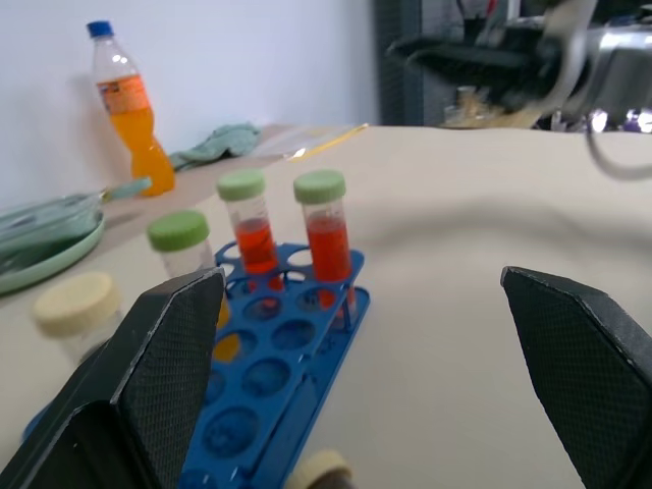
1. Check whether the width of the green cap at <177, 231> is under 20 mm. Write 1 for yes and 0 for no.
0
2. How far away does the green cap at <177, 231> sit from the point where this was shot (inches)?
8.5 in
